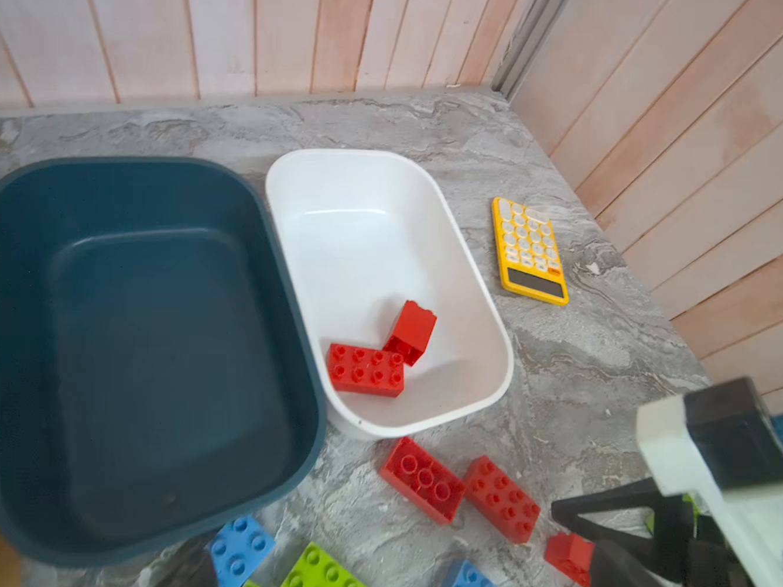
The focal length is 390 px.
Prompt: The white tub at (357, 234) or the teal tub at (143, 344) — which is the hand nearer to?
A. the teal tub B. the white tub
Response: A

